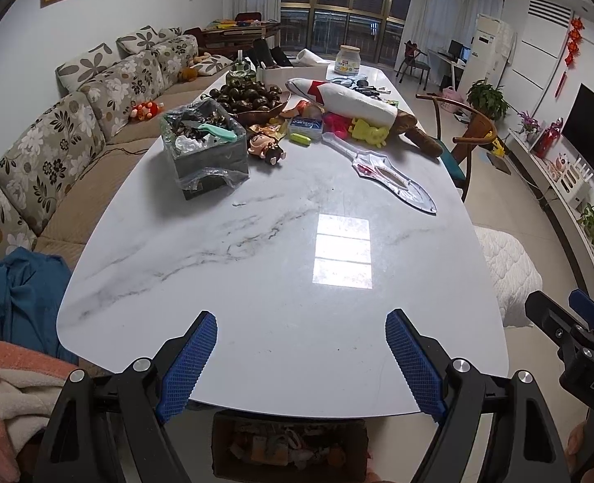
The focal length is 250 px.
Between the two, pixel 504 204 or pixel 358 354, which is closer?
pixel 358 354

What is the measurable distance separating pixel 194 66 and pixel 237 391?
2.50 meters

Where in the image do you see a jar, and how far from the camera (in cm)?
[348, 60], 88.9 cm

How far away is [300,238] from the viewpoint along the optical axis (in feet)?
1.28

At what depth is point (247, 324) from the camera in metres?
0.31

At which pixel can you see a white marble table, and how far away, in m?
[259, 352], 0.286 m

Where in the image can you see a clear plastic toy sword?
(383, 171)

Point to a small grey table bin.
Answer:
(206,146)

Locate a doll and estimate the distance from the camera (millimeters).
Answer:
(265, 146), 466 millimeters

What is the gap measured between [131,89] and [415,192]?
75.39 inches

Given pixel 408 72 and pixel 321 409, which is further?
pixel 408 72

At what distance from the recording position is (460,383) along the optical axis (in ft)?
0.22

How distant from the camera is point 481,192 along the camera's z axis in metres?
1.83

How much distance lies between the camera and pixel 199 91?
153.8 centimetres

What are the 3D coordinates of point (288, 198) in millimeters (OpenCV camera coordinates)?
(-16, -76, 433)

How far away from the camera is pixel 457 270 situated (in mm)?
368

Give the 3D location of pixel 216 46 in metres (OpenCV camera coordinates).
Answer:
(-1.066, -2.551, 2.410)

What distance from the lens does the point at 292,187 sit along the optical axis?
44.8 centimetres

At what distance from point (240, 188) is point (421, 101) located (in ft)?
13.20

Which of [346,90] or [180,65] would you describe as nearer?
[346,90]

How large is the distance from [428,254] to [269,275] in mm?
268

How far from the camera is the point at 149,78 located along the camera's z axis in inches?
54.62
